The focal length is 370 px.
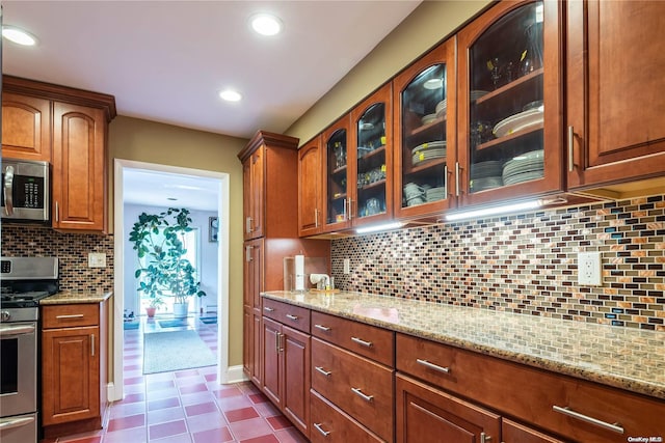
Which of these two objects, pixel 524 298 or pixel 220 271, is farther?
pixel 220 271

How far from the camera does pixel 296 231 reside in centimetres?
315

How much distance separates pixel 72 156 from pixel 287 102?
1.65 m

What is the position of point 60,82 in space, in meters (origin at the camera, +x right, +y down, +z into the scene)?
(-1.94, -0.99, 2.61)

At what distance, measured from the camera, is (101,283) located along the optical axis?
3043mm

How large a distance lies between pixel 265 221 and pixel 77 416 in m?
1.85

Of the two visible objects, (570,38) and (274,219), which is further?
(274,219)

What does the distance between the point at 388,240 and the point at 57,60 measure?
2426 millimetres

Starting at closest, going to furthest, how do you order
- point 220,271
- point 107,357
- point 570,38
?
point 570,38, point 107,357, point 220,271

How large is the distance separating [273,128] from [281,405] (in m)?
2.43

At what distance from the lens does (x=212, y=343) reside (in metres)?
4.97

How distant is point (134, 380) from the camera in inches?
138

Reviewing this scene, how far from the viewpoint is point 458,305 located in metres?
1.92

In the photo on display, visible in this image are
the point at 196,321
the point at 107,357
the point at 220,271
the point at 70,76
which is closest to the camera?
the point at 70,76

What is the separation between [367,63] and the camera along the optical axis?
91.0 inches

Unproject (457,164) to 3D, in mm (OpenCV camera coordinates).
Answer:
(536, -245, 1566)

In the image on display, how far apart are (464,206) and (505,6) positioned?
0.78 metres

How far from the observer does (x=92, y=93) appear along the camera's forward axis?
8.96 feet

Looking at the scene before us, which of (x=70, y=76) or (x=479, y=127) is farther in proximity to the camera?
(x=70, y=76)

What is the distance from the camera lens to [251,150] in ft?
11.1

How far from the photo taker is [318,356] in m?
2.06

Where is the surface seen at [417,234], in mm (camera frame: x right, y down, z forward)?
(517, 82, 2232)

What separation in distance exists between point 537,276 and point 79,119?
3.16 m
